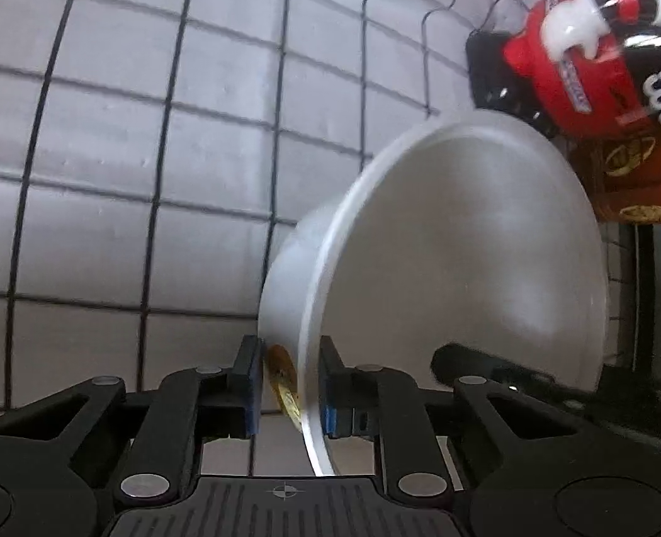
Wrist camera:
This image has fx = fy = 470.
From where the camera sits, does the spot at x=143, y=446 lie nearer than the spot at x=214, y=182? Yep
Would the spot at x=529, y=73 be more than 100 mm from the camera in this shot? Yep
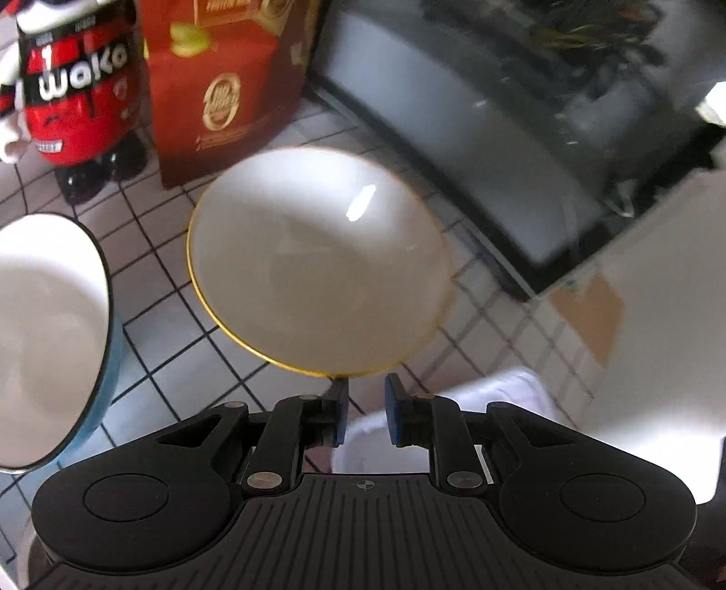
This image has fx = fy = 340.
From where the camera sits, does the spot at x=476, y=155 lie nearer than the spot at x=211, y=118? Nope
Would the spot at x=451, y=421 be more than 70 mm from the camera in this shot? Yep
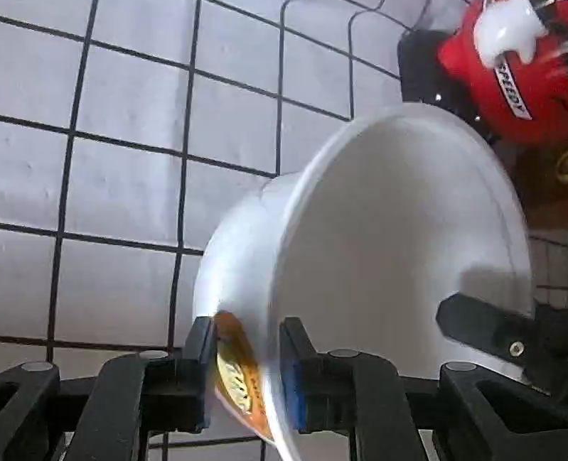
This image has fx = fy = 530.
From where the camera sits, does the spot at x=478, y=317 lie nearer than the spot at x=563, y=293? Yep
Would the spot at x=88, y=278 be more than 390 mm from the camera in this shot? Nope
